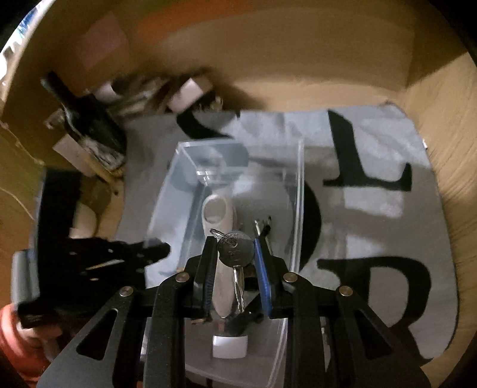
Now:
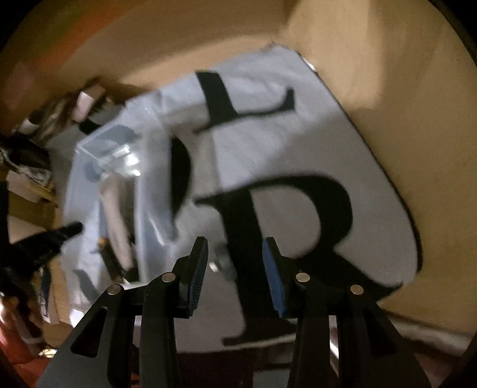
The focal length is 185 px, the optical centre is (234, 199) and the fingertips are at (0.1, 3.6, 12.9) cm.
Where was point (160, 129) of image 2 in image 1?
[283, 161]
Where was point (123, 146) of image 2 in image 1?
[237, 166]
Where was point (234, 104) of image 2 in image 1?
[363, 164]
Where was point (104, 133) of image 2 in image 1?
[224, 145]
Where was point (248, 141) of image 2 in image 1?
[373, 211]
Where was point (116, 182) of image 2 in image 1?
[231, 211]
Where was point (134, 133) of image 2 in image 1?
[249, 154]
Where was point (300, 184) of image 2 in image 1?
[405, 269]
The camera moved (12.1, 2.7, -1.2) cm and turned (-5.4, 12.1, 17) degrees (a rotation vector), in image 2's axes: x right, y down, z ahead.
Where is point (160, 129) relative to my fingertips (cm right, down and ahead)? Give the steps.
Match in image 1: (283, 161)
Lens distortion: too large to triangulate
Depth by eye ≈ 24.7 cm
Right of the camera ≈ -11.2 cm
Down from the camera ≈ -10.5 cm
From the fingertips = (right, down, depth) - fingertips = (-11.2, -10.5, 24.7) - (0.1, 3.6, 12.9) = (-11.3, -14.1, 11.8) cm
Between the fingers? no
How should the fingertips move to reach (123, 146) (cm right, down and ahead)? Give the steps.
Match in image 1: (237, 166)
Lens distortion: too large to triangulate
Depth by eye ≈ 26.4 cm
Right of the camera ≈ -18.9 cm
Down from the camera ≈ -8.9 cm
From the fingertips = (right, down, depth) - fingertips = (-18.9, -8.9, 26.4) - (0.1, 3.6, 12.9) = (-19.0, -12.5, 13.5) cm
Between the fingers? no
